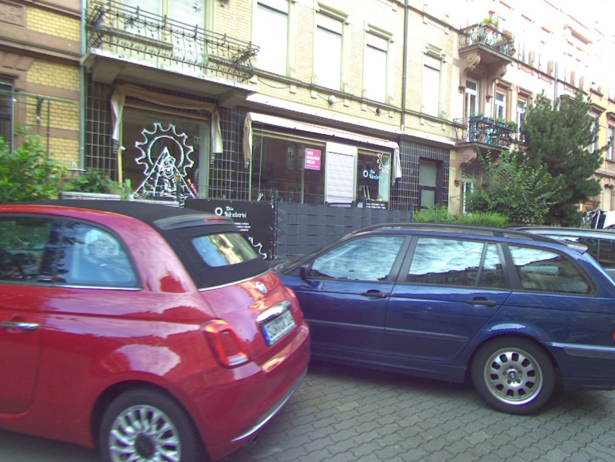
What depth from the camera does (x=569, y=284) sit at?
3907 mm

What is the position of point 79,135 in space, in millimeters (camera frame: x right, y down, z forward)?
(-4945, -2008, 10193)

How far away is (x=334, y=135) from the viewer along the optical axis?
47.1 feet

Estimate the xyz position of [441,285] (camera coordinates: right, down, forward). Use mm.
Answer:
(1576, 607, 5248)

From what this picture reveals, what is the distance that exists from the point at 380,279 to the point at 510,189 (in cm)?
1403

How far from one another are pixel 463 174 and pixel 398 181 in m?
3.43

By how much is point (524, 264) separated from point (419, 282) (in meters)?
1.04

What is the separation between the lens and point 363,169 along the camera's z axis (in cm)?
1858

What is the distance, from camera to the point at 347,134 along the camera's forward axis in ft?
47.6

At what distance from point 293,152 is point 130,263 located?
51.6 ft

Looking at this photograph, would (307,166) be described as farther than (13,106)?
Yes

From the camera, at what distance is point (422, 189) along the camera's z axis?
57.1 ft

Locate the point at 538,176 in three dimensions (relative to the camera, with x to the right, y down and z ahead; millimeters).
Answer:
(8473, -1910, 16168)

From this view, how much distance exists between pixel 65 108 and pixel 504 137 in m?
17.3

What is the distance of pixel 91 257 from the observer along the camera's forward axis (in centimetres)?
273

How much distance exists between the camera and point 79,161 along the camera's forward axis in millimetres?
10212

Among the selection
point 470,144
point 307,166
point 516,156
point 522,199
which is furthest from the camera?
point 516,156

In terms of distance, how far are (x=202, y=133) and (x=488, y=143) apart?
11.3m

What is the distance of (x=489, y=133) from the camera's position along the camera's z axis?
62.6 feet

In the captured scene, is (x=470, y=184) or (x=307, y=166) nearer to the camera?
(x=307, y=166)

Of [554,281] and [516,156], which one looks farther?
[516,156]

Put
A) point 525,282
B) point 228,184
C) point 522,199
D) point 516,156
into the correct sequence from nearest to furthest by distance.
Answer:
point 525,282, point 228,184, point 522,199, point 516,156

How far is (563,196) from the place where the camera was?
16033 millimetres
